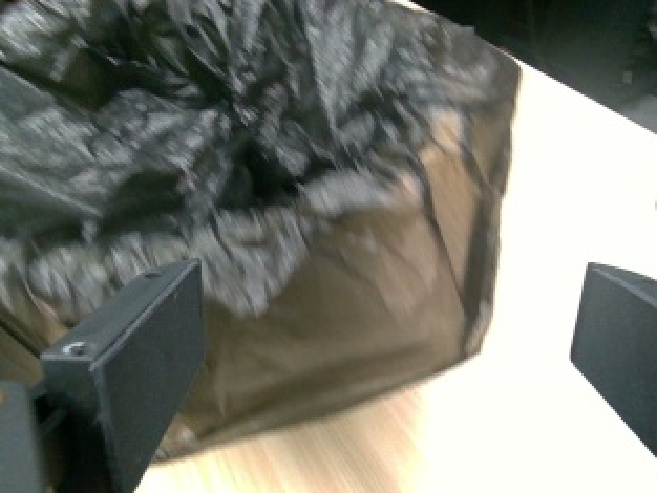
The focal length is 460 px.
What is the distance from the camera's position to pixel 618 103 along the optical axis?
156.8cm

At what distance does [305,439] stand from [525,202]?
285 millimetres

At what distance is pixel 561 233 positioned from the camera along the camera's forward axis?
387 mm

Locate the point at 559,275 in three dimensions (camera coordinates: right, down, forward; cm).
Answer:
(18.5, 2.4, 35.9)

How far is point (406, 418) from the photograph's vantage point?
0.294 meters

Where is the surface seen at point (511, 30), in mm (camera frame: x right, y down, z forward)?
(623, -738, 1529)

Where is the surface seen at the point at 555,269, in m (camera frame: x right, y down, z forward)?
(0.184, 0.019, 0.362)

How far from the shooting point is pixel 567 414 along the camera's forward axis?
288mm

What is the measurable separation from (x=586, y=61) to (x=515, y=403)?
5.066ft

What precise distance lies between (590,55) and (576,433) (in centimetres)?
154.2

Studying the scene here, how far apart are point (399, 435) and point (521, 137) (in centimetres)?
34.5

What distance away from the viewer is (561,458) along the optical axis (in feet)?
0.890

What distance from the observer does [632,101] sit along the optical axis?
161.2cm

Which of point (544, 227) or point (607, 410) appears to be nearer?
point (607, 410)

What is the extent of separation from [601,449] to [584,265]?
0.488ft

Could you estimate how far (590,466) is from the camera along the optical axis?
267mm

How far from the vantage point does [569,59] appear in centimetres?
148.5

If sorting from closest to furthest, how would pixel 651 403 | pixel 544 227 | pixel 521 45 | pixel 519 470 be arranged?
pixel 651 403, pixel 519 470, pixel 544 227, pixel 521 45

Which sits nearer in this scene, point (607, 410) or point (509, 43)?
point (607, 410)

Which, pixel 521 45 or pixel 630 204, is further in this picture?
pixel 521 45

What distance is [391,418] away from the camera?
0.294m

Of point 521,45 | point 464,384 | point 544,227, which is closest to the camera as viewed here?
point 464,384

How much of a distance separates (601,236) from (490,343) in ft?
0.508
